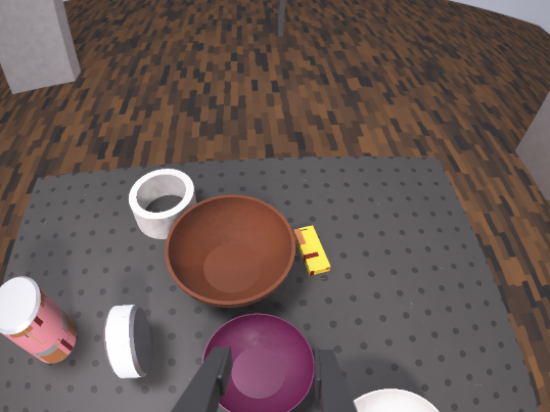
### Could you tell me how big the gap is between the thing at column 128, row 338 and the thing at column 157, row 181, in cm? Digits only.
13.1

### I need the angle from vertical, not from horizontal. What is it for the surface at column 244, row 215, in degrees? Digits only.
33

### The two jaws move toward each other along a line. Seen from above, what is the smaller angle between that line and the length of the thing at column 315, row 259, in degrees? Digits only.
71

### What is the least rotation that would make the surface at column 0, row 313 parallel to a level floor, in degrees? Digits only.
0

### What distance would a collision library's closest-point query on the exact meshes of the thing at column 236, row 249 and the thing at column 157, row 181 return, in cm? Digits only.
1.5

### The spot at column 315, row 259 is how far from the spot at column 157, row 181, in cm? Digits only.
26.9

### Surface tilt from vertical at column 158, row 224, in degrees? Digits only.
0

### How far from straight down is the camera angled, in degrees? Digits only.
40

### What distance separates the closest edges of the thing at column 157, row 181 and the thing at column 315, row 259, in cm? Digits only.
15.0

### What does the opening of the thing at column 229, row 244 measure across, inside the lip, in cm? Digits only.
15.8

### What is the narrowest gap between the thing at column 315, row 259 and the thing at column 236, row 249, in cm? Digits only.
3.3

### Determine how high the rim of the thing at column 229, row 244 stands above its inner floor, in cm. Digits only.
5.5

